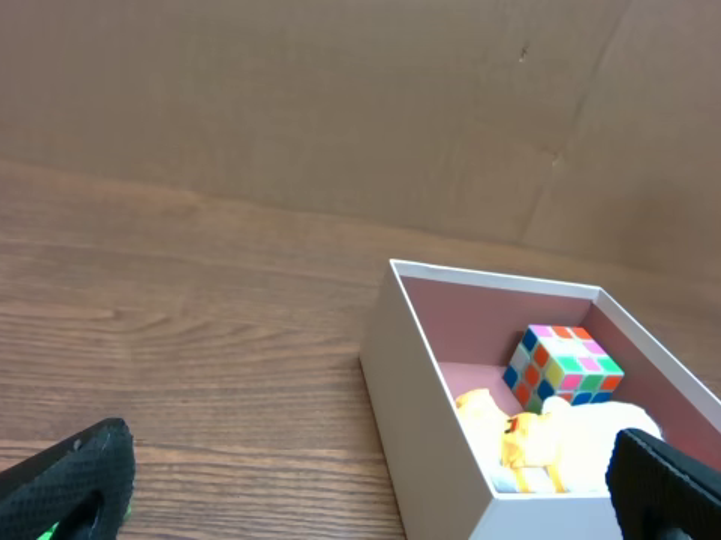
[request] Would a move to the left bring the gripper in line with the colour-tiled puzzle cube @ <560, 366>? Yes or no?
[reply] No.
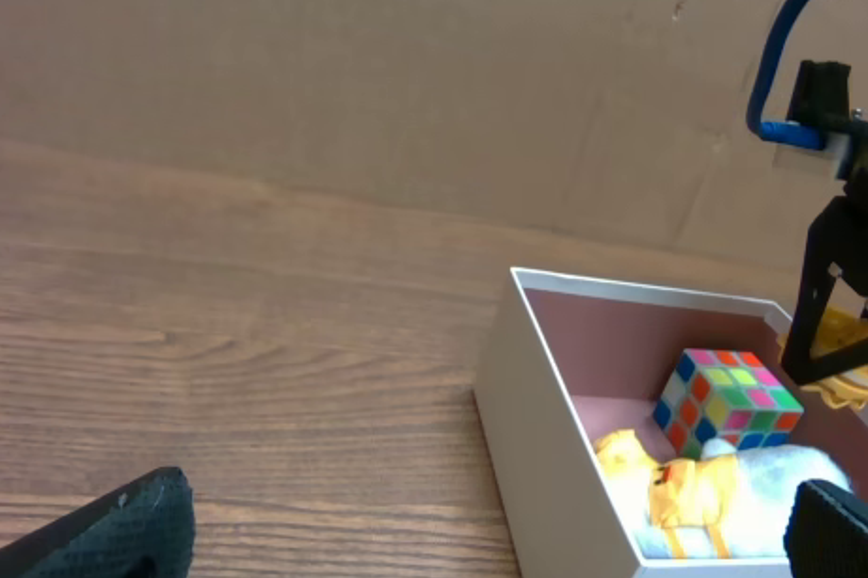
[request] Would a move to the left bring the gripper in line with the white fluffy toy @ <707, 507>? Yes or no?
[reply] No.
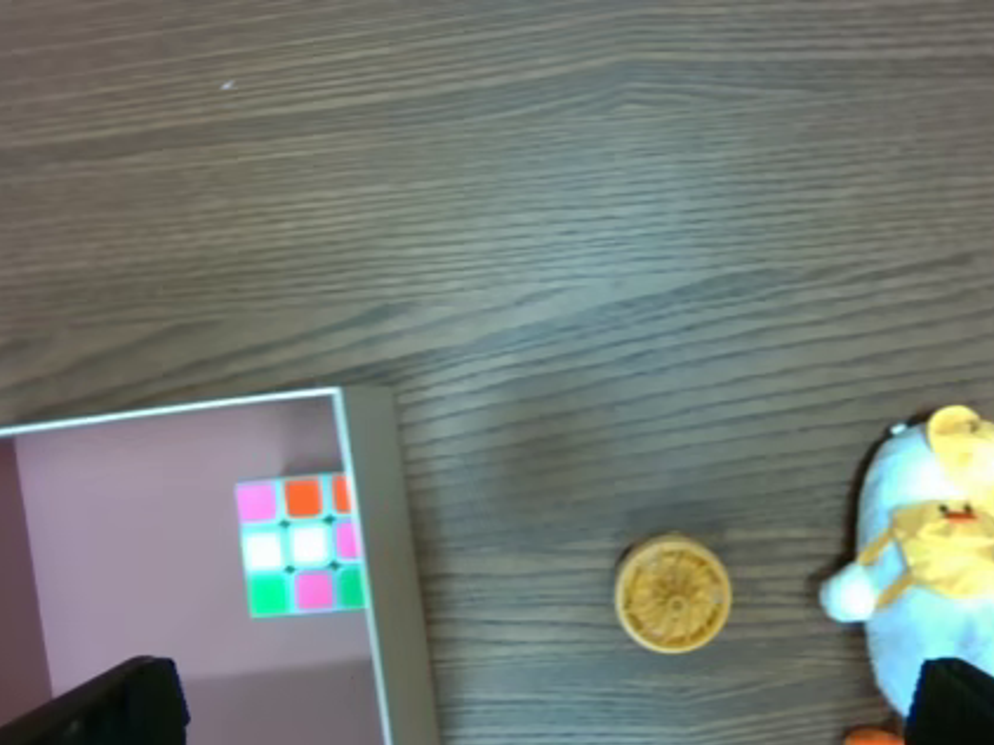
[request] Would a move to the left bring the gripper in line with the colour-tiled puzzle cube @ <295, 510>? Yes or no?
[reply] Yes.
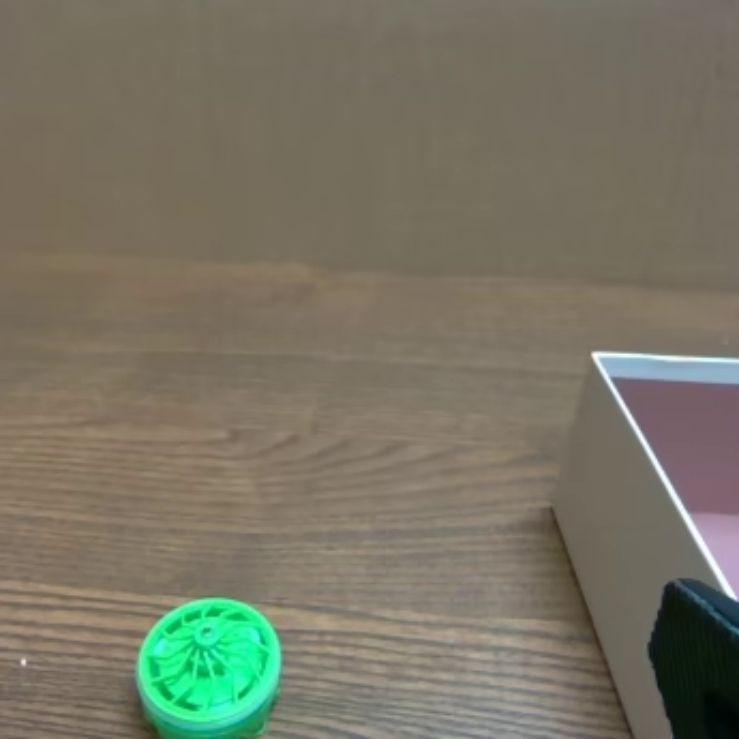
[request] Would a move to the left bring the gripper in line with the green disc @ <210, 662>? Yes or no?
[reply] Yes.
